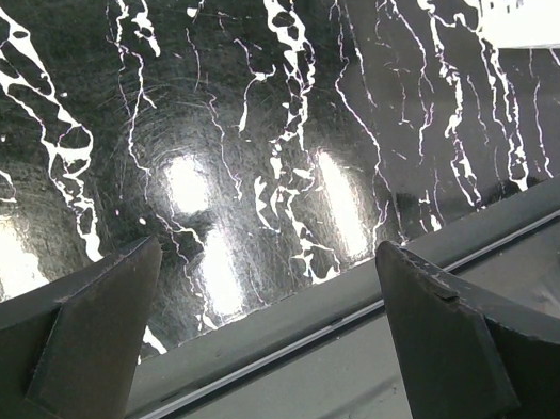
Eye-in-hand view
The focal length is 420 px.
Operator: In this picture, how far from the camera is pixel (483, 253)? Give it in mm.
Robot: 362 millimetres
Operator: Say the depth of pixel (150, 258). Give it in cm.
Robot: 13.8 centimetres
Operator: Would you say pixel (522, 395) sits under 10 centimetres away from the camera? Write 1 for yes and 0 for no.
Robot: 1
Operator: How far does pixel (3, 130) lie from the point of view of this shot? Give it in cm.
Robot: 21.7 centimetres
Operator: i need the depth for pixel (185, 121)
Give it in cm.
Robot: 25.4 centimetres
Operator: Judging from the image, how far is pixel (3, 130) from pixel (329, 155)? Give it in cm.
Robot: 19.8 centimetres
